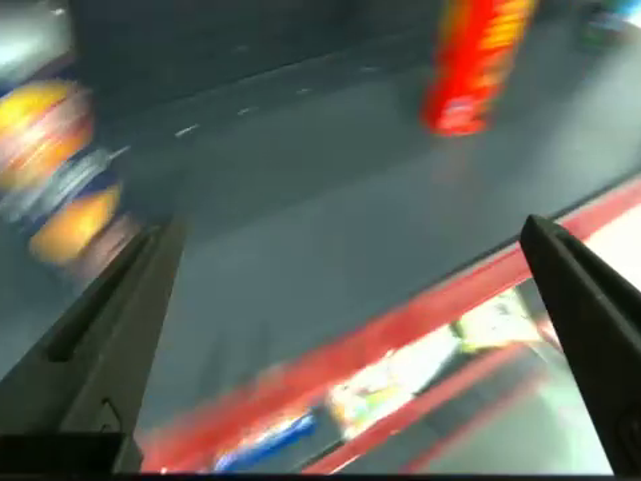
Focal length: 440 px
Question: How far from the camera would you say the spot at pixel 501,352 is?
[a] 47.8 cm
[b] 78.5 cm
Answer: b

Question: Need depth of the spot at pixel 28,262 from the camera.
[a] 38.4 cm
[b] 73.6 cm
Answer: a

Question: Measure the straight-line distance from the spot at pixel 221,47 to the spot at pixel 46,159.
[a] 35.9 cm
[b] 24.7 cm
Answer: b

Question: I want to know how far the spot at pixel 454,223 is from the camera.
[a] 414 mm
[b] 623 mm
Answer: a

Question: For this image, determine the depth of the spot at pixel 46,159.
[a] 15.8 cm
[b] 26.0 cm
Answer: b

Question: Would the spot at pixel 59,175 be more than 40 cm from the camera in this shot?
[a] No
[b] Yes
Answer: a

